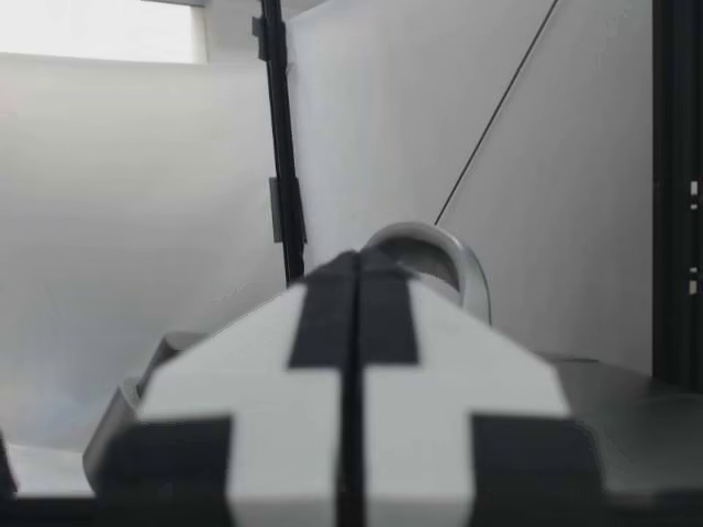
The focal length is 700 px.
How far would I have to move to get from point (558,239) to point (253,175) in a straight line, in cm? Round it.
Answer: 52 centimeters.
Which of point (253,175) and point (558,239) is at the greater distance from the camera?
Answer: Point (253,175).
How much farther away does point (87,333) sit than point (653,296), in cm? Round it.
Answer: 59 centimeters.
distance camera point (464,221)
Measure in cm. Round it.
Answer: 58 centimeters.
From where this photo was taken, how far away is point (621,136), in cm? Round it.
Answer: 42 centimeters.
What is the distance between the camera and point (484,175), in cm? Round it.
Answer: 54 centimeters.
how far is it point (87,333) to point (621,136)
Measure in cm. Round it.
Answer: 78 centimeters.
